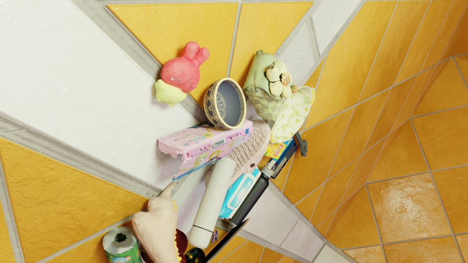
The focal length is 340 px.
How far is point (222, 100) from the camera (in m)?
0.72
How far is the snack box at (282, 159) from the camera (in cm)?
118.9
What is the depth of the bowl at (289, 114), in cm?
101.1
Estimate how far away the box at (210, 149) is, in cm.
77.0
